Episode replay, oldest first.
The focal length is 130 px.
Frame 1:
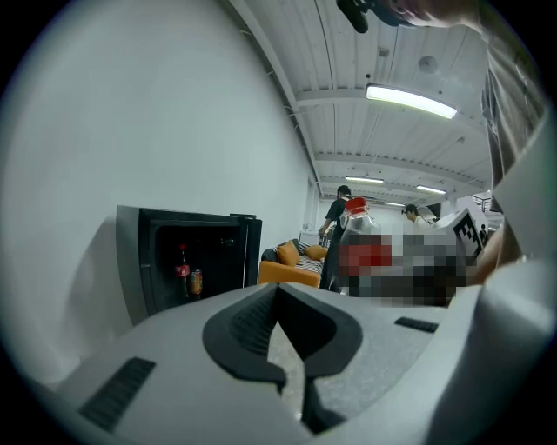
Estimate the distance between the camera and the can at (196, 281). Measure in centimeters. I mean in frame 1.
51.4

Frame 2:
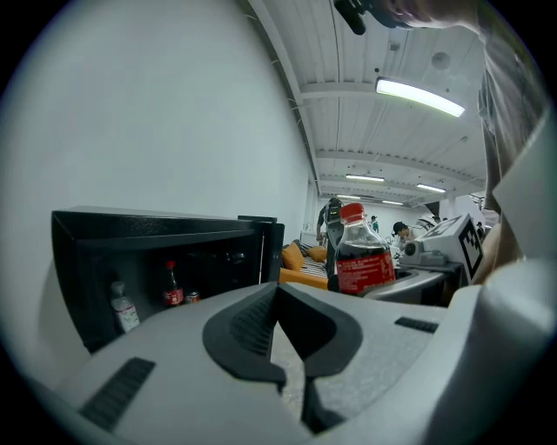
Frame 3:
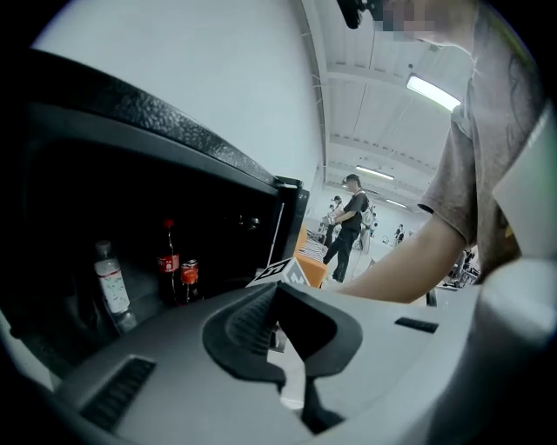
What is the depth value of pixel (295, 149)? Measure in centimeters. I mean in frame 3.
143.7

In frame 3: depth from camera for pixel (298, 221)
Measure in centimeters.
31.8

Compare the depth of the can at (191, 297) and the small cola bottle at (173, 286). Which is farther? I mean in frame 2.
can

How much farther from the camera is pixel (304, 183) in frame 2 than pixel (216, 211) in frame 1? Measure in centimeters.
208.1

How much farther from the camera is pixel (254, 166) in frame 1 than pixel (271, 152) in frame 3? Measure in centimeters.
21.9

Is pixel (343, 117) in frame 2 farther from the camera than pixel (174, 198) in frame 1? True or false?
True

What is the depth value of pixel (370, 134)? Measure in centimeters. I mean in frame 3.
216.6

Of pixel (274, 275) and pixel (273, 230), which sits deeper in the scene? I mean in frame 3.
pixel (273, 230)

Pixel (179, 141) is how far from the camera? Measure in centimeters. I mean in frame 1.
51.4

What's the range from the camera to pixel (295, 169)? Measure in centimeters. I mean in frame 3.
165.5

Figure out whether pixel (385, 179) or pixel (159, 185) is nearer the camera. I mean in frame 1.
pixel (159, 185)

